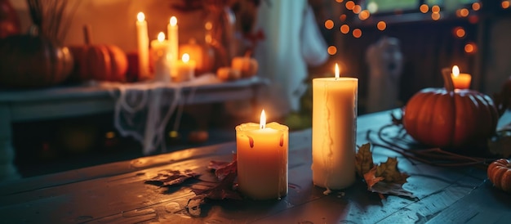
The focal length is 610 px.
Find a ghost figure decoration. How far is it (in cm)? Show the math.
Pixel: (384, 73)
Edge pixels: (380, 109), (387, 37)
Size in the image = sqrt((387 - 380)^2 + (109 - 37)^2) = 72 px
True size ≈ 33.1 cm
Distance from the camera = focal length * true size / size in the image = 610 * 33.1 / 72 = 280.4 cm
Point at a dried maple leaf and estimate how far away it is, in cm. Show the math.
Pixel: (171, 177)
Edge pixels: (145, 181), (199, 174)
Size in the image = sqrt((199 - 145)^2 + (181 - 174)^2) = 54 px
True size ≈ 9.0 cm
Distance from the camera = focal length * true size / size in the image = 610 * 9.0 / 54 = 101.7 cm
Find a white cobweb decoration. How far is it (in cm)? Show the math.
Pixel: (151, 109)
Edge pixels: (114, 124), (219, 80)
Size in the image = sqrt((219 - 114)^2 + (124 - 80)^2) = 114 px
True size ≈ 36.8 cm
Distance from the camera = focal length * true size / size in the image = 610 * 36.8 / 114 = 196.9 cm
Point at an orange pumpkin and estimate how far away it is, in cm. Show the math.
Pixel: (450, 117)
Edge pixels: (403, 114), (497, 118)
Size in the image = sqrt((497 - 403)^2 + (118 - 114)^2) = 94 px
True size ≈ 18.6 cm
Distance from the camera = focal length * true size / size in the image = 610 * 18.6 / 94 = 120.7 cm
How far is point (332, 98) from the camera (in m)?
0.944
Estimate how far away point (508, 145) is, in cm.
112.1
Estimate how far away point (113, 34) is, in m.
2.415
